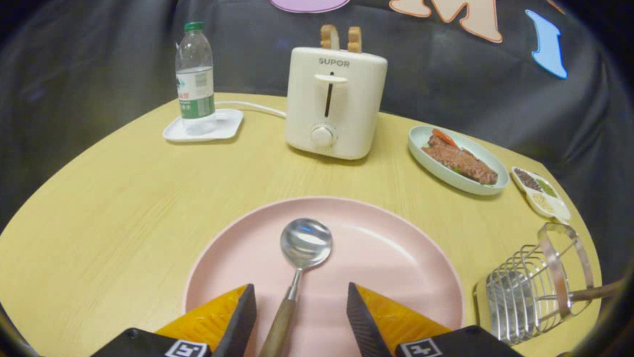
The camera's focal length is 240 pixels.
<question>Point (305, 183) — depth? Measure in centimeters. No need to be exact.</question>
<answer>~29 cm</answer>
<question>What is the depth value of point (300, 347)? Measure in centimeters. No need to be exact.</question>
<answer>~12 cm</answer>
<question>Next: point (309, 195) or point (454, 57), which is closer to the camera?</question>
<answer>point (309, 195)</answer>
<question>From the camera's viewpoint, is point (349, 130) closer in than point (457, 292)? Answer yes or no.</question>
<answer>no</answer>
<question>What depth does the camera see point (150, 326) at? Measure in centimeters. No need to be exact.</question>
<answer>~11 cm</answer>
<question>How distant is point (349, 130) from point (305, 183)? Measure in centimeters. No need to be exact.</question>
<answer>~10 cm</answer>
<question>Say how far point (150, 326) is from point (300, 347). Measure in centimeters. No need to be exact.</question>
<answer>~12 cm</answer>
